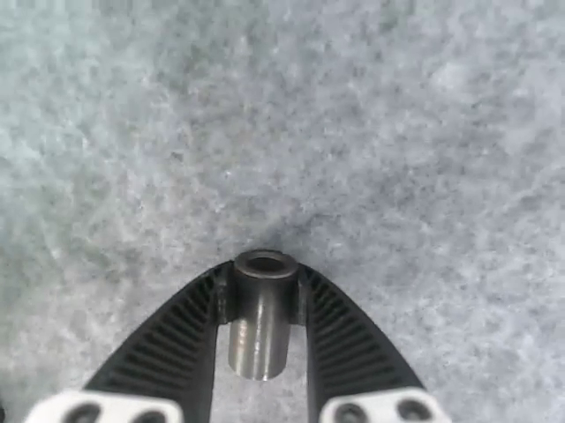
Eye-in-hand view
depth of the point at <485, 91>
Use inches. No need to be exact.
4
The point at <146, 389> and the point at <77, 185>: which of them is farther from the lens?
point at <77, 185>
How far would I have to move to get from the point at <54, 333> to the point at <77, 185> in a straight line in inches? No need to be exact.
2
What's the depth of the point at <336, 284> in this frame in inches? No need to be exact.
5
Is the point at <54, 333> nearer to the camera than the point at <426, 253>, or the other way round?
point at <426, 253>
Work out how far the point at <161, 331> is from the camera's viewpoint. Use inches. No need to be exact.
4
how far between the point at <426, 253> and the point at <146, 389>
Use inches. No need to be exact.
3
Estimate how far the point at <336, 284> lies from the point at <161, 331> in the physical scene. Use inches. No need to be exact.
2
